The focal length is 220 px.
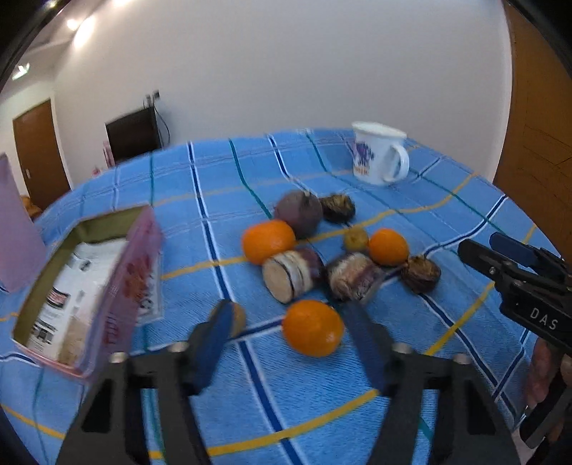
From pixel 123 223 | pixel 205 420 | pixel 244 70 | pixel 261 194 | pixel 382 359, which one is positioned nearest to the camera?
pixel 382 359

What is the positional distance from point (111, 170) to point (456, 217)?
0.616m

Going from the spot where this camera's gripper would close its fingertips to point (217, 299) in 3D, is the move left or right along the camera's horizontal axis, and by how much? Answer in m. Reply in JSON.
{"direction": "left", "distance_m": 0.058}

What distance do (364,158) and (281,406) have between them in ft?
1.161

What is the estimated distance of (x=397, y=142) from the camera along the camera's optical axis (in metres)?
0.290

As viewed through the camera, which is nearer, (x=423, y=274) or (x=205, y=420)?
(x=205, y=420)

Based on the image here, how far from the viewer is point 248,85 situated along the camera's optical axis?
108.7 centimetres

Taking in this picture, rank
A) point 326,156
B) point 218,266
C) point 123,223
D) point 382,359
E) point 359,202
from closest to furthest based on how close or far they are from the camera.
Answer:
1. point 382,359
2. point 218,266
3. point 123,223
4. point 359,202
5. point 326,156

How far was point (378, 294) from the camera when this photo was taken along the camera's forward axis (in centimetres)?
17.6

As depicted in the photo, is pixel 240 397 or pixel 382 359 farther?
pixel 240 397

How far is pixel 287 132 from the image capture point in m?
0.397

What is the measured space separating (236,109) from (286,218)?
1.370m

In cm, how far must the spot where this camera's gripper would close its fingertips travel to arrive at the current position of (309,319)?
1.6

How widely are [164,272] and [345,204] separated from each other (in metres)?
0.212

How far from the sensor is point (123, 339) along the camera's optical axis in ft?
0.414

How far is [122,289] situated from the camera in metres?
0.141

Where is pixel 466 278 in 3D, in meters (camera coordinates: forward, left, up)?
(0.167, -0.180, -0.032)

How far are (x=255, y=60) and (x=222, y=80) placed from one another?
0.265 m

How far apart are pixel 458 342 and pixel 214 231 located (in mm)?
267

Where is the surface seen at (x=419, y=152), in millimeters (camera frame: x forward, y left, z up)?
(384, -284, 204)

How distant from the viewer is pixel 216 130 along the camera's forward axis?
1335 millimetres

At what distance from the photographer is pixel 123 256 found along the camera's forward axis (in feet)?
0.493

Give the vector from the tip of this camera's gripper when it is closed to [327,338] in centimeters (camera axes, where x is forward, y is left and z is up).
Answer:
(-0.6, -2.4, -2.1)

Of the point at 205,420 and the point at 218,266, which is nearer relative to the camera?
the point at 205,420

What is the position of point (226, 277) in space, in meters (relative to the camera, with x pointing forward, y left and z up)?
(0.189, 0.055, -0.028)

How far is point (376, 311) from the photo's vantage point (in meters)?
0.161

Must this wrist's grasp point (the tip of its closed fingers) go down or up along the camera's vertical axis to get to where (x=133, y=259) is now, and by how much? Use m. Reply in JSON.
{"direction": "up", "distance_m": 0.023}
